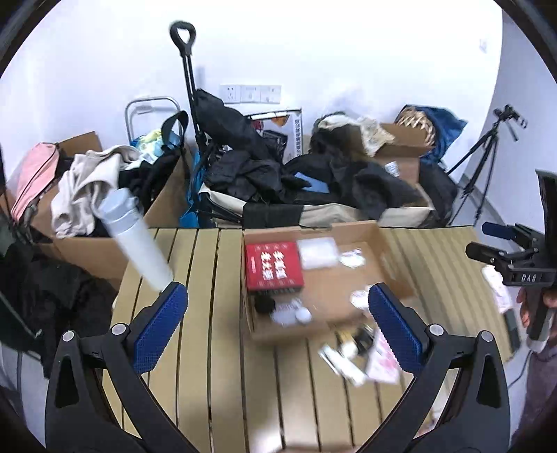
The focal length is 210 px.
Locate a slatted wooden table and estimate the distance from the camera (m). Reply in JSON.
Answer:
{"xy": [205, 279], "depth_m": 0.411}

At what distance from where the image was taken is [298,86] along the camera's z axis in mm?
741

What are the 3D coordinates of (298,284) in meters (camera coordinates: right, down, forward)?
(0.040, 0.115, 0.377)

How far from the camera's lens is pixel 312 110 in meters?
0.812

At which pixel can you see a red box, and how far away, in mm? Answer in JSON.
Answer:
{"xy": [273, 267], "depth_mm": 404}

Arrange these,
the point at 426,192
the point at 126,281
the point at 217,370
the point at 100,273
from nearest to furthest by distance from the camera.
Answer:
the point at 217,370, the point at 126,281, the point at 100,273, the point at 426,192

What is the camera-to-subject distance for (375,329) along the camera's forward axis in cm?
33.6

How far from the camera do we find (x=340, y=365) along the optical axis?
0.930 feet

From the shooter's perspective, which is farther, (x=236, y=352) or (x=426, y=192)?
(x=426, y=192)

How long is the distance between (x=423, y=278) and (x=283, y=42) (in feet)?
2.976

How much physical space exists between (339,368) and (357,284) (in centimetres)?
18.5

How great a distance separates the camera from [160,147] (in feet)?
1.915

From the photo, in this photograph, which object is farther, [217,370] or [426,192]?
[426,192]

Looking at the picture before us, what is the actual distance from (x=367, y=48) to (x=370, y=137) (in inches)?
17.13

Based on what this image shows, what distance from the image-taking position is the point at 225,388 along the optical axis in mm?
265

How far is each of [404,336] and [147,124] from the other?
3.501 ft

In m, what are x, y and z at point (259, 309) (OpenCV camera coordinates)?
(-0.029, 0.157, 0.357)

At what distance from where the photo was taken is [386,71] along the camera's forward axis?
0.656m

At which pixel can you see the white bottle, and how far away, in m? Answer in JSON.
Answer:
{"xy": [136, 237], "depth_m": 0.276}

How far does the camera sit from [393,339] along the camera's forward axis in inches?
2.91

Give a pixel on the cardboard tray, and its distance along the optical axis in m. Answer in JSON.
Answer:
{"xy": [313, 275], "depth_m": 0.429}
